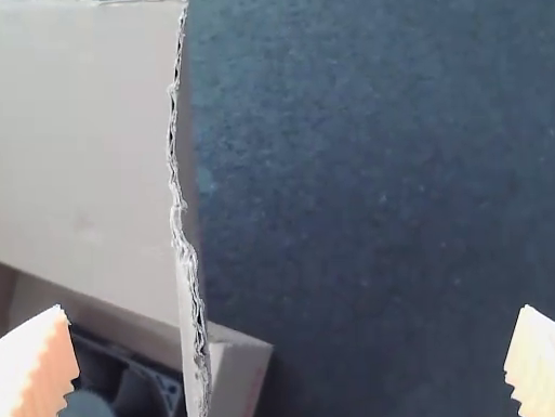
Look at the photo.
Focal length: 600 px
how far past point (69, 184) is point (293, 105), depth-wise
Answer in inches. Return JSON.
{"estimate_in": 5.1}

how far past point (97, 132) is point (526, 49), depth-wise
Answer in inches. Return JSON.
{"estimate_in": 5.0}

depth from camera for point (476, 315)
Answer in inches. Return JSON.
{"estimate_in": 11.2}

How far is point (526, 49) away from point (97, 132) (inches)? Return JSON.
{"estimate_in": 9.9}

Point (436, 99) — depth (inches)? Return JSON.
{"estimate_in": 12.5}

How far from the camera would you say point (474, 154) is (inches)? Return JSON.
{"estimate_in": 12.0}

